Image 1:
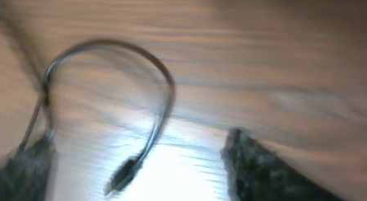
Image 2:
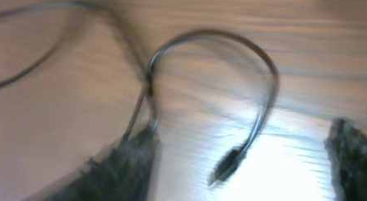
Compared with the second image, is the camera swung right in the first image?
Yes.
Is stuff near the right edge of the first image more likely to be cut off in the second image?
Yes.
